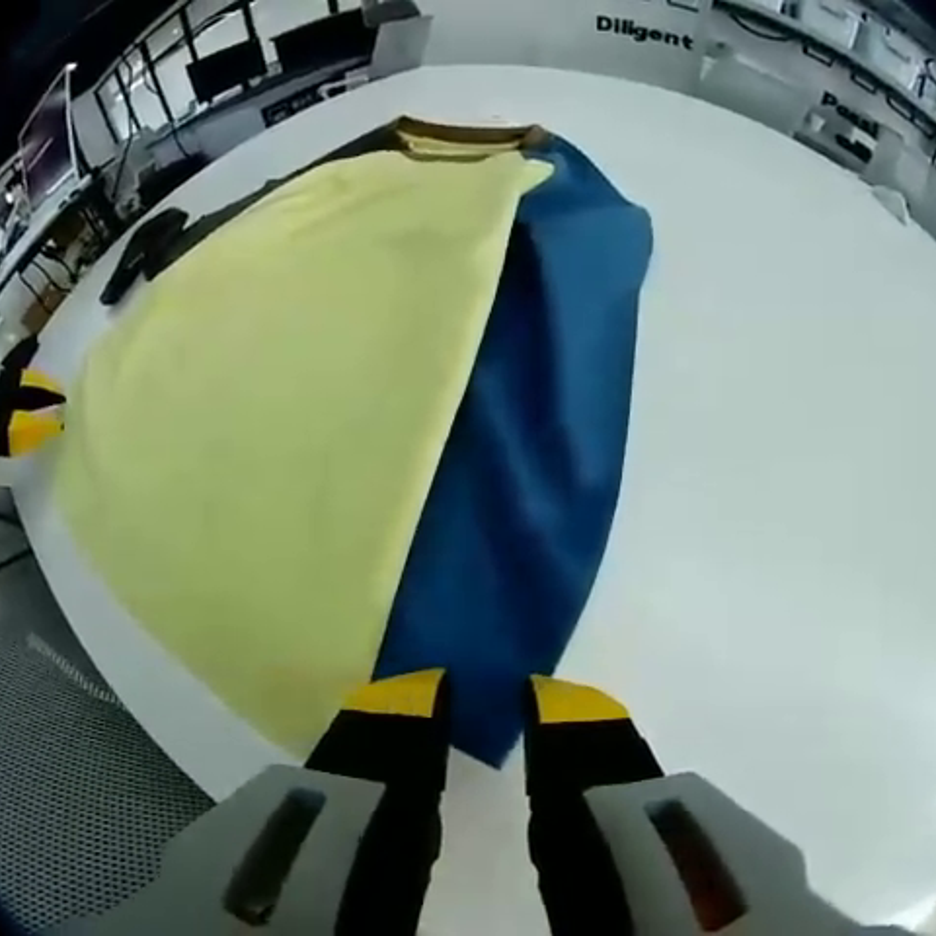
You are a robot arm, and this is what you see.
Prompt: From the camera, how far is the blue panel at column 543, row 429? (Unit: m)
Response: 0.15 m

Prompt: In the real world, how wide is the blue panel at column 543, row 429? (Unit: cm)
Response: 6 cm

